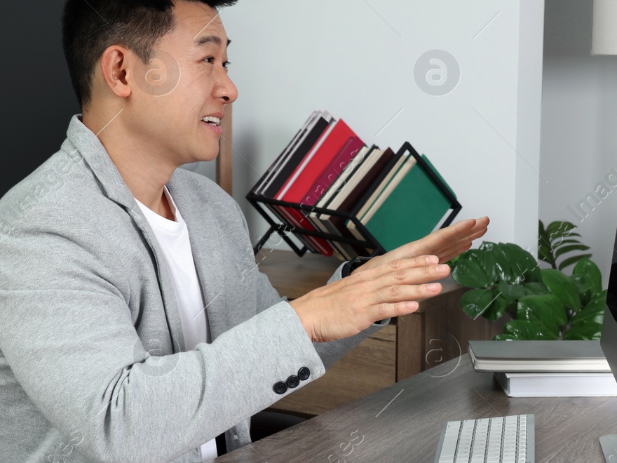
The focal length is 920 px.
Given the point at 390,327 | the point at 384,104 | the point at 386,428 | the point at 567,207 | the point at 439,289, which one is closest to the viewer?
the point at 439,289

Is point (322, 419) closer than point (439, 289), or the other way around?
point (439, 289)

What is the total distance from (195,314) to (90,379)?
432mm

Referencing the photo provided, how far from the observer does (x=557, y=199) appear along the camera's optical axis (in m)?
3.03

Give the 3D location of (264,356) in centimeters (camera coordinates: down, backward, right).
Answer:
(14, -104, -5)

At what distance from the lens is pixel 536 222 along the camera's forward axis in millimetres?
2566

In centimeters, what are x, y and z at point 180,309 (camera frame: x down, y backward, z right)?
(12, -143, -20)

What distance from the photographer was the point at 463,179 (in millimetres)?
2452

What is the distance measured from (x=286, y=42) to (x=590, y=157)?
1053 millimetres

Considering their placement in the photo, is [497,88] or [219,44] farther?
[497,88]

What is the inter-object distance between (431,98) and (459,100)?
80mm

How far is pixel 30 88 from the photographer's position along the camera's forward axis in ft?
7.89

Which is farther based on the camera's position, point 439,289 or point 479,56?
point 479,56

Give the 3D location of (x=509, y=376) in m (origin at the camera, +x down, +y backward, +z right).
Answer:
(0.21, -1.36, 0.30)

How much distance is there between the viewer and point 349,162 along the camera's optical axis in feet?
7.76

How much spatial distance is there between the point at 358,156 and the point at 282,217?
275mm

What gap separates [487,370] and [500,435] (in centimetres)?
27

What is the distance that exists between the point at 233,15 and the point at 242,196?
56 centimetres

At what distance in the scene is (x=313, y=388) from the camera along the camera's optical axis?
86.2 inches

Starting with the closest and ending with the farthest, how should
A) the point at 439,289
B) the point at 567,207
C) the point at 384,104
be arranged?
the point at 439,289 → the point at 384,104 → the point at 567,207

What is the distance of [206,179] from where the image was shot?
1.69 metres

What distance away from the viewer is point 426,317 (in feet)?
6.79

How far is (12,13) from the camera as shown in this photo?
2.32 m
